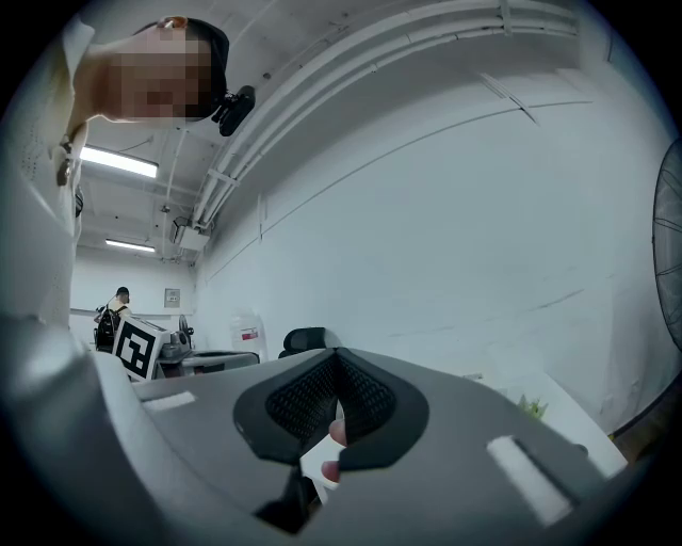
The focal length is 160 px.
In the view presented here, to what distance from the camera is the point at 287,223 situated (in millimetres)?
1481

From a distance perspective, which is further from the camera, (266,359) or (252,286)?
(252,286)

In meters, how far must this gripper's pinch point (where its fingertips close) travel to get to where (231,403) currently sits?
0.07

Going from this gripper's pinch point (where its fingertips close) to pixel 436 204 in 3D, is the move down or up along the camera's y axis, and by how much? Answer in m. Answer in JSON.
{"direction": "up", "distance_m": 0.410}

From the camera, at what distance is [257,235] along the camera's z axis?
5.864ft

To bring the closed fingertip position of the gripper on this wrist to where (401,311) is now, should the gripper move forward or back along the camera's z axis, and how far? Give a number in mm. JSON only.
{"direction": "forward", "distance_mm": 699}

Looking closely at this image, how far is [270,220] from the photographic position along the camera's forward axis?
66.12 inches

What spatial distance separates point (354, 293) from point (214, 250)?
325.7 cm

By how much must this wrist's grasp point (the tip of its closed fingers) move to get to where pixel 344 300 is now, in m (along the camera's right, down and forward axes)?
(0.038, 0.149, 0.899)

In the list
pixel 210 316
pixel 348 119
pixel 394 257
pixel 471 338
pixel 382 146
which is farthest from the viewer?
pixel 210 316

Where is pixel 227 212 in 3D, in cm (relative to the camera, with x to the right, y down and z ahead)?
(-218.9, -108.5, 266.8)

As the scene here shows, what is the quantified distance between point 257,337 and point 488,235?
6.407 feet

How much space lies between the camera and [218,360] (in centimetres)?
15.4

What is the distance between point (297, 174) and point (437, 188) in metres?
1.38

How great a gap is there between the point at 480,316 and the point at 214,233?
14.084ft

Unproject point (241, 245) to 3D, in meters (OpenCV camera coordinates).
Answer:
(-1.371, -0.315, 2.022)

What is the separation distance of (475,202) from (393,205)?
0.47 m

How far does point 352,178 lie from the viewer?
1.13 meters

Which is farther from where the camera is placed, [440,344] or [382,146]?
[382,146]

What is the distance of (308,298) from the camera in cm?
118.1

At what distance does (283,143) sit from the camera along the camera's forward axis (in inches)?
74.70

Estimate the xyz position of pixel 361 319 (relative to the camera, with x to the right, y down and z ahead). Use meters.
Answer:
(0.130, 0.302, 0.920)

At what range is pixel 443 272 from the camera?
2.356ft

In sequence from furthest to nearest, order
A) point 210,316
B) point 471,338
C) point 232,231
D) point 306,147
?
point 210,316 → point 232,231 → point 306,147 → point 471,338

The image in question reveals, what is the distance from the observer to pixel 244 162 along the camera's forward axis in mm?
1409

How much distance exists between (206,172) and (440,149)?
3369 millimetres
